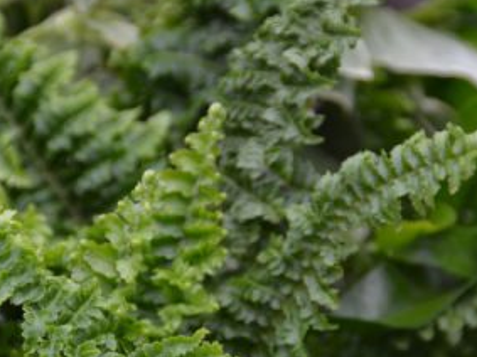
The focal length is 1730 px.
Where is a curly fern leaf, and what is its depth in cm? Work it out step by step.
Position in the image: (337, 238)
Endpoints: (243, 339), (452, 127)
Size in the image = √((452 - 243)² + (339 - 127)²) = 298 px
True size ≈ 10.0 cm
Depth = focal length · true size / size in the image = 1730 · 10.0 / 298 = 58.1 cm
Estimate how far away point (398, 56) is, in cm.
67.9
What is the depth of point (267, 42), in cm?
60.3
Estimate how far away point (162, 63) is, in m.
0.652
